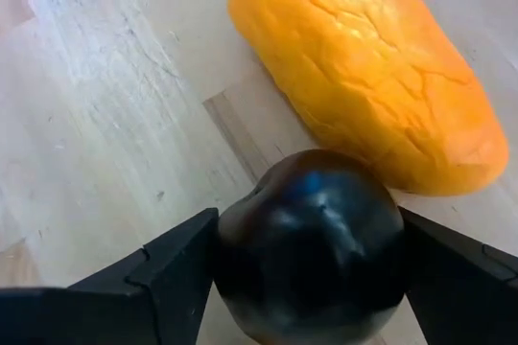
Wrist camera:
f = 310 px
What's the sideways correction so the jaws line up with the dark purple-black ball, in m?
left: 0.003 m
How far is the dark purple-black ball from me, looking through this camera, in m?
about 0.076 m
